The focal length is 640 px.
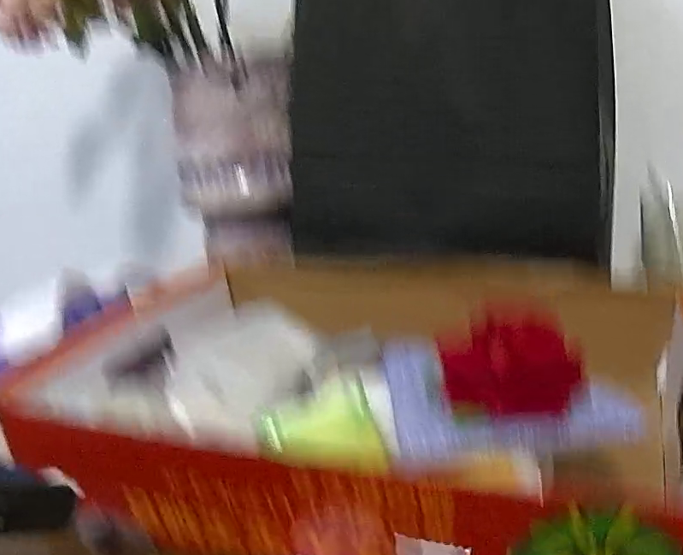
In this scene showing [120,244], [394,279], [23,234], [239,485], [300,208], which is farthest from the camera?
[23,234]

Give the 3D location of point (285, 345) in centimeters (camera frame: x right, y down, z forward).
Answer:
(-3.2, 3.9, 36.4)

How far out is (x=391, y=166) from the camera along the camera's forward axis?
498 millimetres

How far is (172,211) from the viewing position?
31.07 inches

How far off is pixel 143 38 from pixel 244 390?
40.1 cm

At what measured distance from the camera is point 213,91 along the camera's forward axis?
1.808ft

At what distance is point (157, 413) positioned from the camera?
0.319m

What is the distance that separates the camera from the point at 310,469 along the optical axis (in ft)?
0.685

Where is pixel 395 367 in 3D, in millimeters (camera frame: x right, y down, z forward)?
(25, 42, 296)

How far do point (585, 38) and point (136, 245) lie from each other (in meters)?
0.636

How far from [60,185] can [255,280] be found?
57.7 centimetres

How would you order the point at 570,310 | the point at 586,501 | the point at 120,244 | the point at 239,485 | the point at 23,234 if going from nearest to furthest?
the point at 586,501, the point at 239,485, the point at 570,310, the point at 120,244, the point at 23,234

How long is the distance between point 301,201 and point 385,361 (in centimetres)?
26.2

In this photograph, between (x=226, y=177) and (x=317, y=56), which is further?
(x=226, y=177)

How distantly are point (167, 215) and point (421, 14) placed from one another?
448 millimetres

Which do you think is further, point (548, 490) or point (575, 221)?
point (575, 221)

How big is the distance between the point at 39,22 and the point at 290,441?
18.74 inches

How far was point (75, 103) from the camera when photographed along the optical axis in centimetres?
83.6

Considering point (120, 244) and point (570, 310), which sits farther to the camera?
point (120, 244)

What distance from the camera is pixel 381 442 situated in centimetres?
23.6

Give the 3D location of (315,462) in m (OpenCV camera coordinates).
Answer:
(-0.009, 0.061, 0.207)

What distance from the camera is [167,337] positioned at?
418 mm

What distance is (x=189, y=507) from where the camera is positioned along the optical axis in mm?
242
